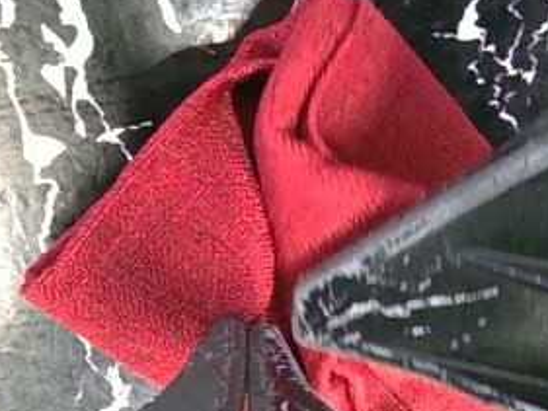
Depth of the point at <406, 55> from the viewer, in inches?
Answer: 5.9 inches
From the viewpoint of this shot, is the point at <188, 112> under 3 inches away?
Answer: no
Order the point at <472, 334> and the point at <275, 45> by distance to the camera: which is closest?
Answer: the point at <472, 334>
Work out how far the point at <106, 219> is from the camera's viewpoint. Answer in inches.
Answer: 5.6 inches
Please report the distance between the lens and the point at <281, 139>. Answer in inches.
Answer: 5.5 inches
